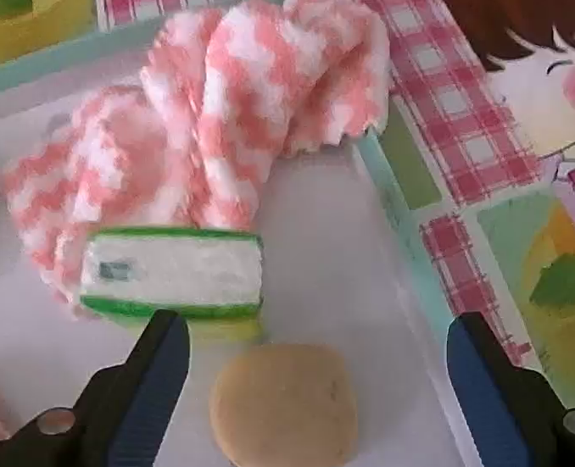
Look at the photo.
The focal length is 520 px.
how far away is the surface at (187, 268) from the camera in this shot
Approximately 129 mm.

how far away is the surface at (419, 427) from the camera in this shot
Approximately 175 mm.

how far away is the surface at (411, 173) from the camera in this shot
Approximately 209 mm.

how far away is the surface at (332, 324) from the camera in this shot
Approximately 187 mm.

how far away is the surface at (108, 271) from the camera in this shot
Approximately 127 mm.

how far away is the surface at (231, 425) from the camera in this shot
Approximately 166 mm.

